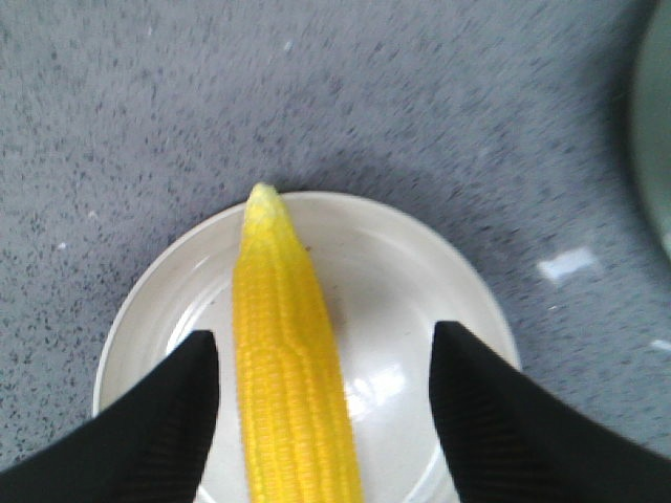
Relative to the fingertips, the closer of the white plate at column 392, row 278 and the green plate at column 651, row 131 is the white plate.
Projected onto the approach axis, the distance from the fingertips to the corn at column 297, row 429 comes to 6.3cm.
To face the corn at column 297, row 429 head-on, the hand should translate 0.9cm to the left and 7.8cm down.
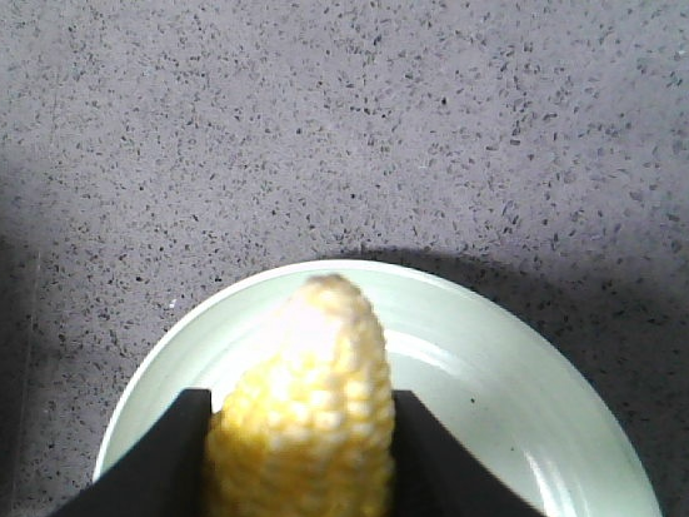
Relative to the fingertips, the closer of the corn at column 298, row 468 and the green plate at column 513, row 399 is the corn.
